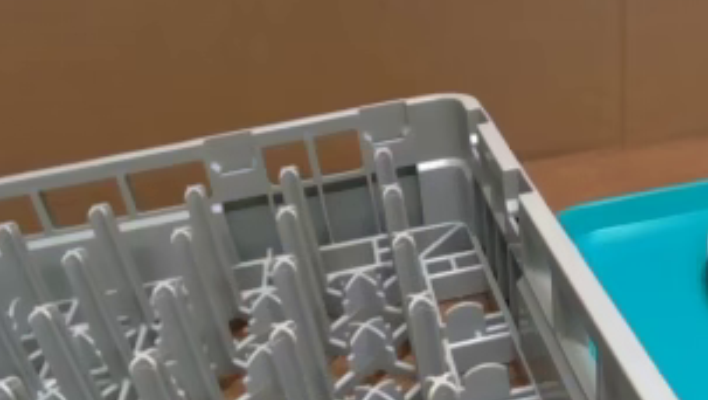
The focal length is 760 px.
Quick check: how far is the spot at pixel (361, 160) from the spot at pixel (552, 57)? Report lengths in millimetres. Tell me briefly.

They're about 194mm apart.

Let me know the depth of the spot at pixel (230, 78). Report lengths in millimetres. Tell me briefly.

Around 601mm.

Check which of the spot at pixel (262, 162) and the spot at pixel (339, 99) is farther from the camera. Tell me briefly.

I think the spot at pixel (339, 99).

Does the spot at pixel (552, 57) lie farther from the camera than the spot at pixel (361, 160)?

Yes

how far past the spot at pixel (435, 207) is the spot at pixel (564, 24), depth-wise
Report lengths in millimetres. Tell me briefly.

By about 78mm.

How far apart, point to point, are the spot at pixel (339, 99) and the spot at pixel (262, 162)? Report lengths in millimetres. Tell me briefly.

Just about 144mm.

